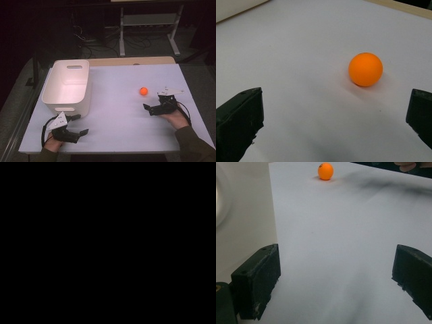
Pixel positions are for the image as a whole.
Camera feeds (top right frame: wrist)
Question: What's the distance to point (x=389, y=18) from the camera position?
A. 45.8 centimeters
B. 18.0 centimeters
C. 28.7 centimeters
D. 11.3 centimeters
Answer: C

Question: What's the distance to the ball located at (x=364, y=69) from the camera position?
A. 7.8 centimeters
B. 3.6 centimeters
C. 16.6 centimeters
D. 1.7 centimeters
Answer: C

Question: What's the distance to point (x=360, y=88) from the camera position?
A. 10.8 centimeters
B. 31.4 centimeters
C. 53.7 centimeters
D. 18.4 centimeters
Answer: D

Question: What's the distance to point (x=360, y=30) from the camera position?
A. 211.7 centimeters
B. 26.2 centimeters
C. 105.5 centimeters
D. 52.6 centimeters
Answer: B

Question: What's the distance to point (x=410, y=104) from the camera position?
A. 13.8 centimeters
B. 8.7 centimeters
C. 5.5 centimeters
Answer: B

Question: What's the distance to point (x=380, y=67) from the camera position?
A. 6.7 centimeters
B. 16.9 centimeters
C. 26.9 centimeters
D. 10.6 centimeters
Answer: B

